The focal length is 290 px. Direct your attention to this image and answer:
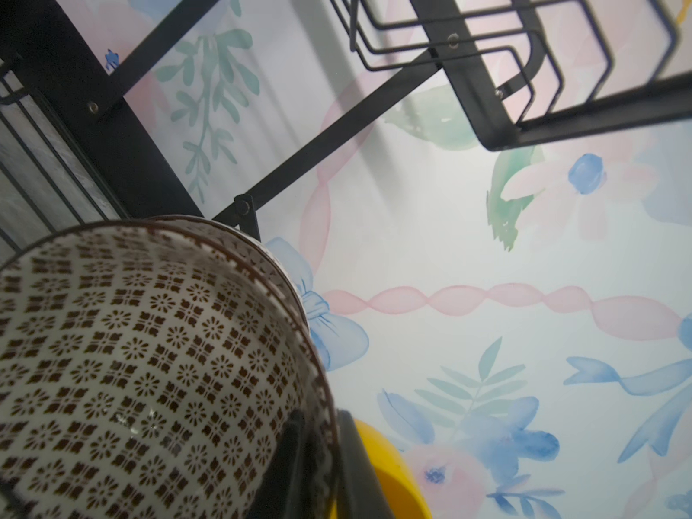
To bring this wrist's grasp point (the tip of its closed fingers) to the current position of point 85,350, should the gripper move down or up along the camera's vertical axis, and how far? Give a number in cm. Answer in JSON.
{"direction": "up", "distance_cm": 1.8}

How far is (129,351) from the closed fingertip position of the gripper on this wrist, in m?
0.08

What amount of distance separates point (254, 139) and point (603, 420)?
0.44 m

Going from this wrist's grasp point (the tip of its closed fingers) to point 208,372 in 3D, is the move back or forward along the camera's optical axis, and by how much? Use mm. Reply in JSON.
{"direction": "forward", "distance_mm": 20}

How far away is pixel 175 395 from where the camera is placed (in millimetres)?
112

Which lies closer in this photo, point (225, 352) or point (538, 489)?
point (225, 352)

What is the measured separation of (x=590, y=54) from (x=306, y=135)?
0.21 m

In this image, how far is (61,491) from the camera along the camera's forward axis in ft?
0.30

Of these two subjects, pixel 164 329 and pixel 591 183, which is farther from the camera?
pixel 591 183

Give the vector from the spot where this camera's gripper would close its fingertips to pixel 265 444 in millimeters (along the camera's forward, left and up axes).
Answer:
(11, 20, -14)

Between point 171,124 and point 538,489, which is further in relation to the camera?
point 538,489

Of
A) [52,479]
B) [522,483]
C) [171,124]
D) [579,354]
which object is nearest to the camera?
[52,479]

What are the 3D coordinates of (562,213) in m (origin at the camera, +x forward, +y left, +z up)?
(0.264, -0.181, 0.037)

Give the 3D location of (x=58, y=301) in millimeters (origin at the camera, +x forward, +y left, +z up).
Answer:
(89, 97, -13)

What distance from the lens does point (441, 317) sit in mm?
288

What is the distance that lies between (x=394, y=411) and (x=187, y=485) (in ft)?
0.83

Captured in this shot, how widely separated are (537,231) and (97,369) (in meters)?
0.31

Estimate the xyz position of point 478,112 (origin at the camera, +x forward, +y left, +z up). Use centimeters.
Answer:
(16.0, -6.8, 7.2)

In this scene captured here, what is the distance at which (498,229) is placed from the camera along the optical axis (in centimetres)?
26.5

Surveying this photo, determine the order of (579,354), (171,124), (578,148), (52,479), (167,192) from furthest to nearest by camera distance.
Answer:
1. (579,354)
2. (578,148)
3. (171,124)
4. (167,192)
5. (52,479)

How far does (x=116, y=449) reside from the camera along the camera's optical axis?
10.3 centimetres

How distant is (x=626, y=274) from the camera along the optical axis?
286 mm

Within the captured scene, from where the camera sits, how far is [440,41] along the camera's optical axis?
150 millimetres

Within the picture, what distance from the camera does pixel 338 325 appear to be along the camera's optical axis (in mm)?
284

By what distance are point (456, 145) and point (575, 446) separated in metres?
0.34

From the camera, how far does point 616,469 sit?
1.183 feet

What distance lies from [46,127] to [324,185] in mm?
188
